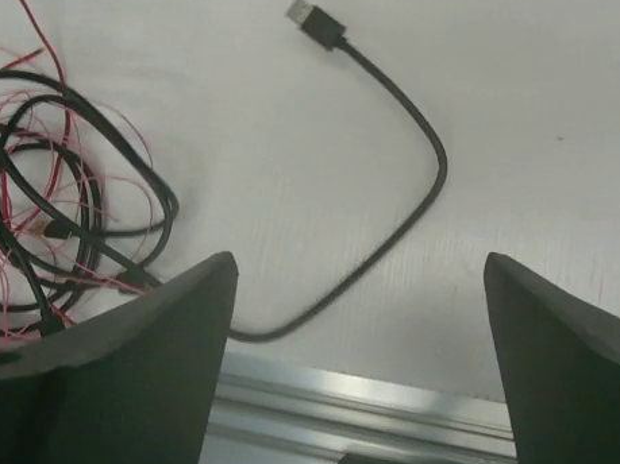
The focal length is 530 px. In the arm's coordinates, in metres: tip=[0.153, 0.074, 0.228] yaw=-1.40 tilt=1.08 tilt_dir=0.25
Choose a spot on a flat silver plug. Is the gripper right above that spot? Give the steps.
Flat silver plug: pixel (310, 15)
Going straight down, the gripper lands at: (407, 289)
Gap right in the image ≈ -0.069 m
Gap up in the image ≈ 0.204 m
Image right, in the arm's axes = (cos(yaw), sin(yaw)) = (cos(-1.40), sin(-1.40)) = (0.170, -0.985)
Image up, in the arm's axes = (-sin(yaw), cos(yaw)) = (0.985, 0.170)
Move = gap right · image right + gap up · image up = -0.069 · (0.170, -0.985) + 0.204 · (0.985, 0.170) = (0.189, 0.103) m
Target = tip + move = (0.153, 0.074) + (0.189, 0.103) = (0.342, 0.177) m
Length of the move = √(0.189² + 0.103²) = 0.215 m
Lined up (within 0.02 m)? 0.215 ≥ 0.02, so no
